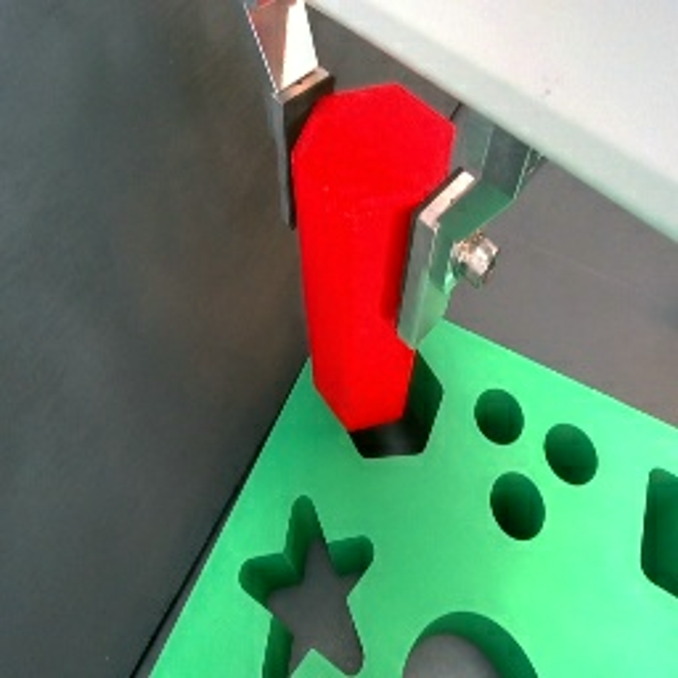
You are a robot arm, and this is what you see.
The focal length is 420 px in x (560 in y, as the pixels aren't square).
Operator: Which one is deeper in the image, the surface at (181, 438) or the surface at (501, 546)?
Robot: The surface at (181, 438)
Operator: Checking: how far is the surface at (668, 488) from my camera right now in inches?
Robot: 7.0 in
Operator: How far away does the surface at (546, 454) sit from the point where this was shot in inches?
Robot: 7.9 in
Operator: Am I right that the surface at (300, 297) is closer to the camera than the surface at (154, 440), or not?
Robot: No
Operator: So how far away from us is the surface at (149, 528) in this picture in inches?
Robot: 8.1 in
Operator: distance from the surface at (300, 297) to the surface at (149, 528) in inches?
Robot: 5.1 in
